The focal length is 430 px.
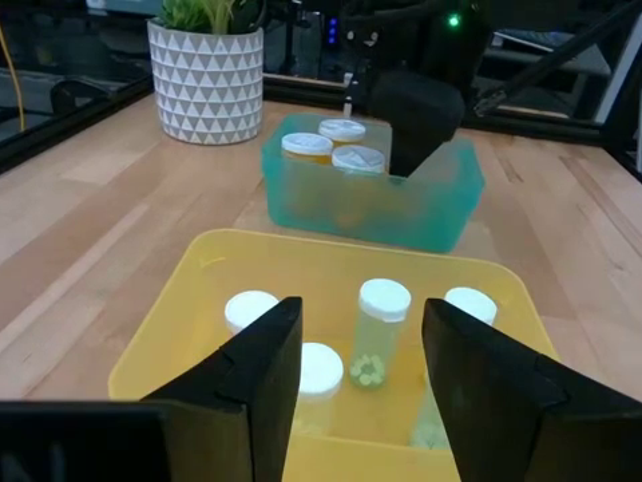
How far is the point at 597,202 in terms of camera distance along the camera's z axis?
1.657 feet

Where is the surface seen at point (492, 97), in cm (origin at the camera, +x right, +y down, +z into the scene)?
(26.5, -22.2, 66.6)

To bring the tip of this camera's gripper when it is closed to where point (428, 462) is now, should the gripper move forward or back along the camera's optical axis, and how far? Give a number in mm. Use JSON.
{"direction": "forward", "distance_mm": 53}

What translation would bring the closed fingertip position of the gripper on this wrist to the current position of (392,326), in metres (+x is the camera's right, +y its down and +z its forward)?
(0.026, 0.024, 0.116)

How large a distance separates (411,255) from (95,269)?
0.231 metres

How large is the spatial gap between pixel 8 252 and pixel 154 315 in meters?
0.206

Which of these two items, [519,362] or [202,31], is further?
[202,31]

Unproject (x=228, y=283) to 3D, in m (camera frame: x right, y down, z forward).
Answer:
(-0.057, 0.026, 0.267)

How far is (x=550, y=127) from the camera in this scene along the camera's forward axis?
26.77 inches

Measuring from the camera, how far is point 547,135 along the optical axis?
0.682 meters

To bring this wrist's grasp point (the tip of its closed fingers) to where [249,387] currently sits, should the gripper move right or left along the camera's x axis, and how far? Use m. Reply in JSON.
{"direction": "left", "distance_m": 0.022}

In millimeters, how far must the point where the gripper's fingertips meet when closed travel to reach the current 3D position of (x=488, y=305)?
144

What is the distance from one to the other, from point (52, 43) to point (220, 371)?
148.05 inches

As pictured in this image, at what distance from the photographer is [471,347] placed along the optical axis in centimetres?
7.7

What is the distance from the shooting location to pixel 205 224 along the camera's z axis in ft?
1.274

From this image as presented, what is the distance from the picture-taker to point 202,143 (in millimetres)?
534

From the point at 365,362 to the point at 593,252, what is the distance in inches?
11.58

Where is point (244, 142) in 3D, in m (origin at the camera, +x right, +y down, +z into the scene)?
(-0.098, -0.125, 0.555)

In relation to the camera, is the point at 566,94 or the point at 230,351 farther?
the point at 566,94

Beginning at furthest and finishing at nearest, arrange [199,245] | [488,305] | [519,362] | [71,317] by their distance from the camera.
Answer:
[71,317]
[199,245]
[488,305]
[519,362]

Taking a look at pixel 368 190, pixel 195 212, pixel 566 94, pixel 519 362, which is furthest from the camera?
pixel 566 94

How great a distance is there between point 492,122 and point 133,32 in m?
2.176

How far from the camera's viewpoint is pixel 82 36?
295.9cm

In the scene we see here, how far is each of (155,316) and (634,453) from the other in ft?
0.643

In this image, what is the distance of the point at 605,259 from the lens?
1.312ft

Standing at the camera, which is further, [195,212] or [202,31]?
[202,31]

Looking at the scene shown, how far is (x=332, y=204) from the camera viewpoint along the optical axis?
14.71 inches
